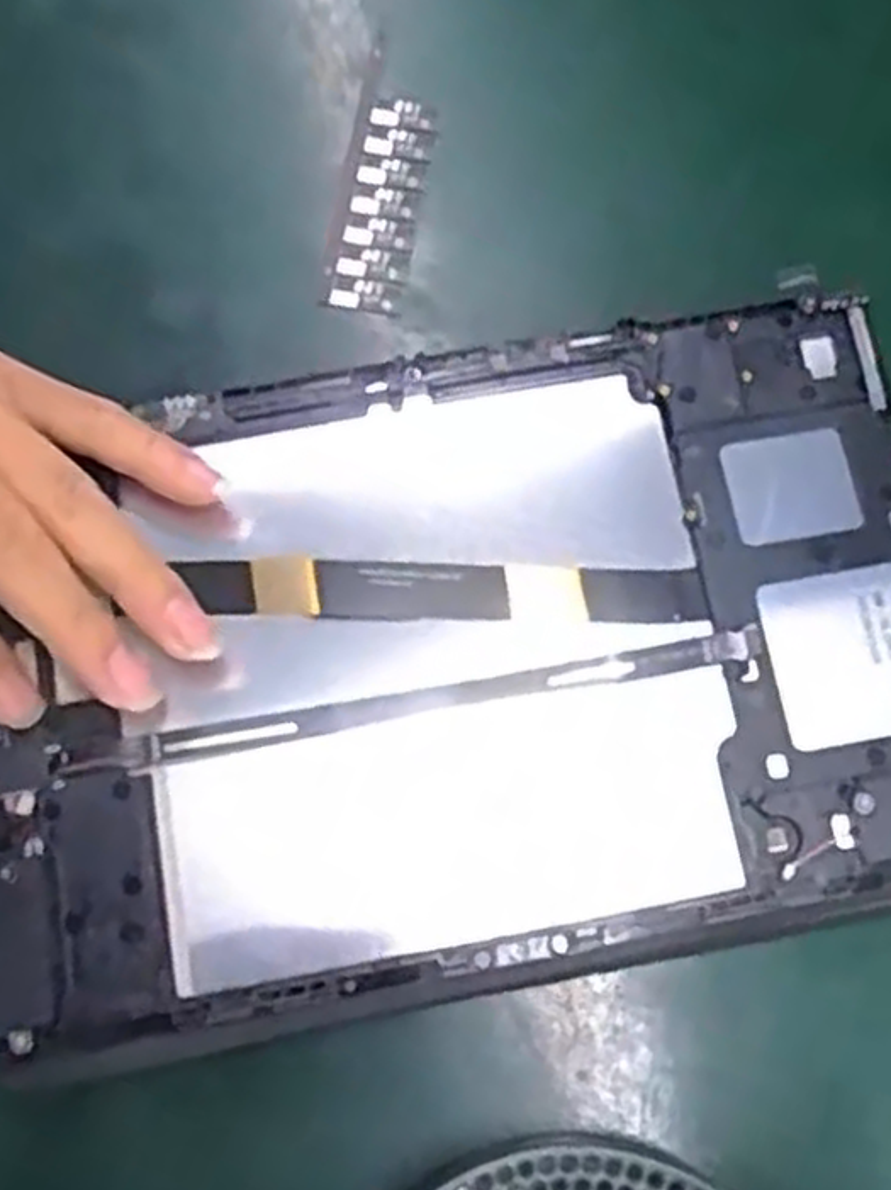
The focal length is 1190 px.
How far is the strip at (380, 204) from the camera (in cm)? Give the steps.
Edges: (400, 94), (358, 315)
Actual span ≈ 6.5 cm
Span in the image = √((400 − 358)² + (315 − 94)²) = 225 px
Depth = focal length × actual span ÷ span in the image = 1190 × 6.5 ÷ 225 = 34.4 cm
